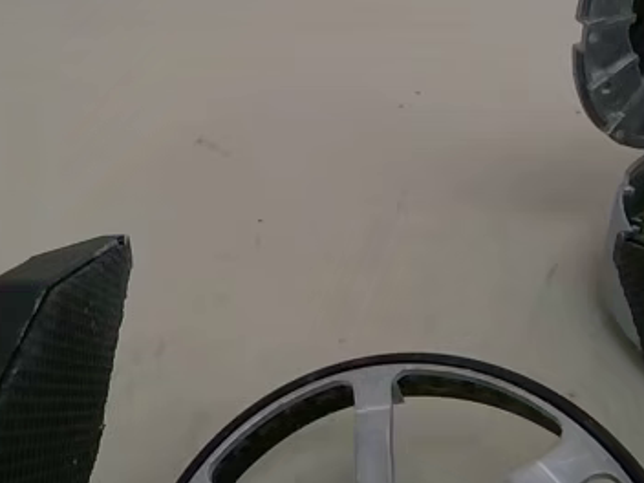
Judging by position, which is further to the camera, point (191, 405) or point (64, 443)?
point (191, 405)

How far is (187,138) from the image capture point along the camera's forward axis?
0.899 ft

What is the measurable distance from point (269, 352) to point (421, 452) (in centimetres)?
4.6

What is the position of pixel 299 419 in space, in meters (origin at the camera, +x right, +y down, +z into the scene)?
(-0.004, 0.032, 0.133)

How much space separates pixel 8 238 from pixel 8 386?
0.567 feet

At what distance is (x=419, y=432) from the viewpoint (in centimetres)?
16.1

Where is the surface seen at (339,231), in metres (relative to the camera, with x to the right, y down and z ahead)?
(0.005, -0.003, 0.223)

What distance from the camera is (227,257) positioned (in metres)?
0.214

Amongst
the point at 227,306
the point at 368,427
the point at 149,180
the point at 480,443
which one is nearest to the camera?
the point at 368,427

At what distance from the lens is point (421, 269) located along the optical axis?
0.207 meters

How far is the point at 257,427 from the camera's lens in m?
0.129

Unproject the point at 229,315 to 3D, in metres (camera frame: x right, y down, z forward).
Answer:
(-0.024, 0.020, 0.194)

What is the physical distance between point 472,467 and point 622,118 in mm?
99

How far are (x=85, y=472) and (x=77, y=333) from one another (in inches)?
0.66

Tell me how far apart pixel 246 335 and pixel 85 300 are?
0.340ft

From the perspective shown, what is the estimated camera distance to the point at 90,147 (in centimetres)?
26.9

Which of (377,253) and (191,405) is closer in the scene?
(191,405)

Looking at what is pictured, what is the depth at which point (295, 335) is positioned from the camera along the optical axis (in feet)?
0.613

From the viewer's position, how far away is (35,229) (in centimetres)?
22.6

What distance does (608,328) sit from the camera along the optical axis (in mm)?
187

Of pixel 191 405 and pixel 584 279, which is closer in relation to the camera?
pixel 191 405

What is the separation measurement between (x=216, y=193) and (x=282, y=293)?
0.057 metres

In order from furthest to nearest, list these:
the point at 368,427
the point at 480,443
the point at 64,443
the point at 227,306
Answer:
the point at 227,306 → the point at 480,443 → the point at 368,427 → the point at 64,443
